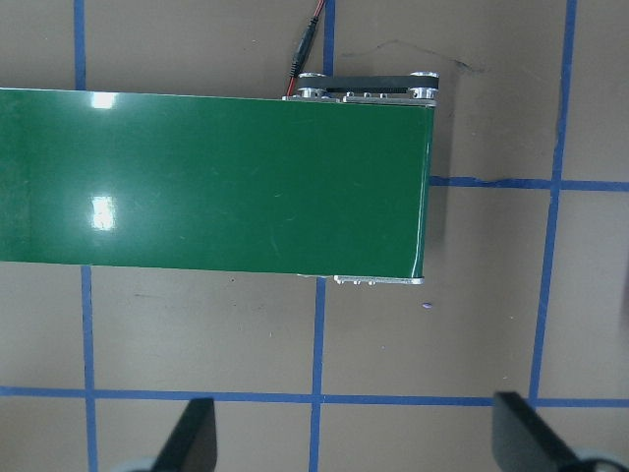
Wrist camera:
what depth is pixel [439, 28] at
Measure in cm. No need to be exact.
45
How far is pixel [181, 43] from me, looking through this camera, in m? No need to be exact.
0.44
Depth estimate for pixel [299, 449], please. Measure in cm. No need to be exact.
51
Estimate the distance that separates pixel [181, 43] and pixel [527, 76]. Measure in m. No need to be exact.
0.34
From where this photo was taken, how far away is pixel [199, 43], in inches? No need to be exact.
17
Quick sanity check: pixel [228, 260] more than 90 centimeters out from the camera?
No.
